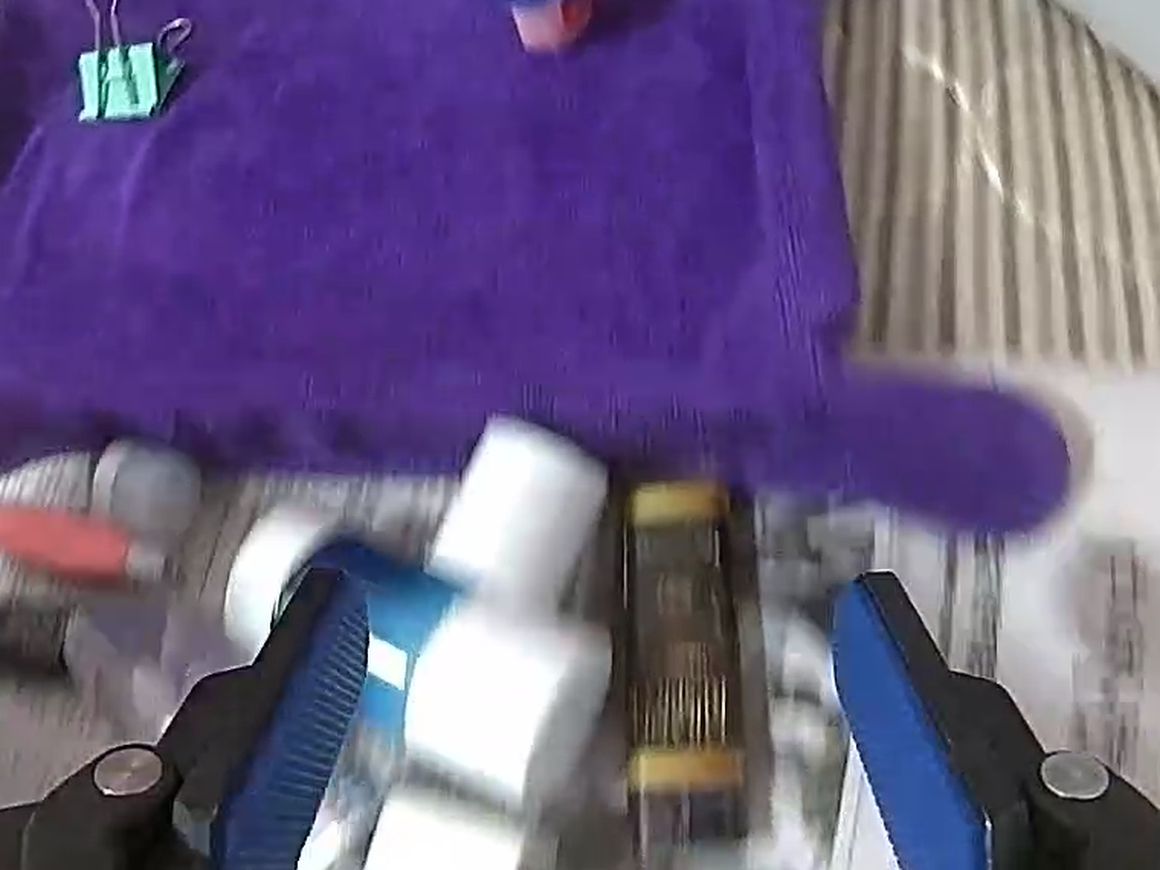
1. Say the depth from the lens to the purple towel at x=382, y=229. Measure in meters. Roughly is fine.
~0.26 meters
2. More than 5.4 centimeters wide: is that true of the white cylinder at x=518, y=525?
no
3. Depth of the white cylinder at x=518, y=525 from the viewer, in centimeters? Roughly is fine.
~18 centimeters
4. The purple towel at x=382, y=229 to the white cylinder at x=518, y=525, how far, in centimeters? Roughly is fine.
~11 centimeters
